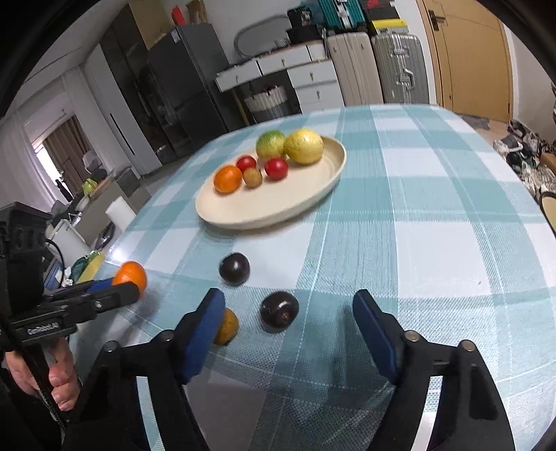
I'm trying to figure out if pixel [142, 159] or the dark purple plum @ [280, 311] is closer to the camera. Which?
The dark purple plum @ [280, 311].

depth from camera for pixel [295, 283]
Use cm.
16.1 centimetres.

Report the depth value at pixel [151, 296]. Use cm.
20.3 centimetres.

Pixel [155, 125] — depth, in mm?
1948 millimetres.

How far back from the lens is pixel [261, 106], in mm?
1470 millimetres.

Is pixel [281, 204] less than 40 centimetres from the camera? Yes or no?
Yes.

